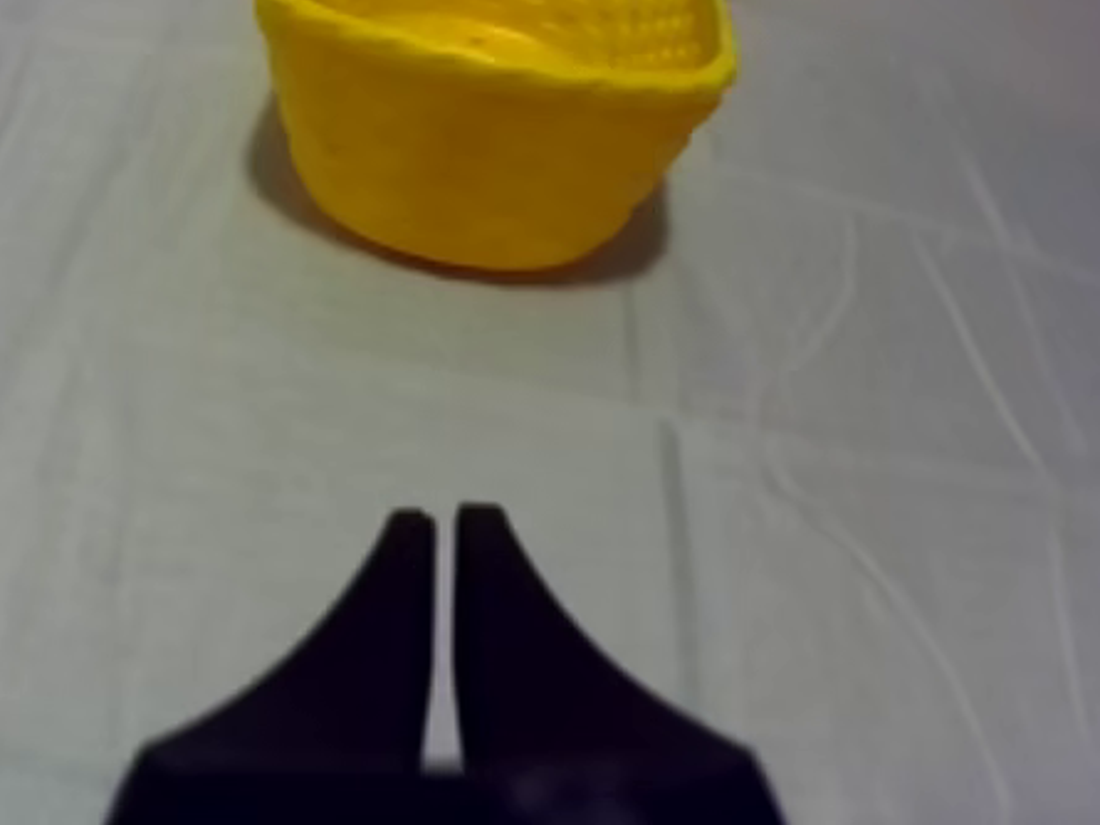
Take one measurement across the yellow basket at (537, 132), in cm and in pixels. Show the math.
Physical size ≈ 15.9 cm
Edge pixels: (275, 82), (727, 82)
Size in pixels = 727 − 275 = 452 px
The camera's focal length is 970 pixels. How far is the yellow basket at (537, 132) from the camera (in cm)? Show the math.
Distance from the camera = focal length × physical size / size in pixels = 970 × 15.9 / 452 = 34.1 cm
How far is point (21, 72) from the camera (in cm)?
40.6
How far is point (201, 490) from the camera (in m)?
0.289
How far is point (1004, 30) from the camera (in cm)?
62.4
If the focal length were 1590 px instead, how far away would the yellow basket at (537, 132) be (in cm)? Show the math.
Distance from the camera = focal length × physical size / size in pixels = 1590 × 15.9 / 452 = 55.9 cm
